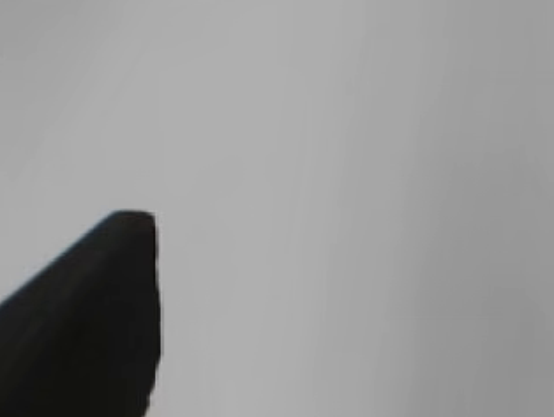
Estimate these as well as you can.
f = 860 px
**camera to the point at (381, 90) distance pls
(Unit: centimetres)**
40.0

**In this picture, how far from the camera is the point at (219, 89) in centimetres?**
40.5

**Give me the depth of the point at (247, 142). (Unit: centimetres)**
40.0

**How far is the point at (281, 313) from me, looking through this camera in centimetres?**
38.7

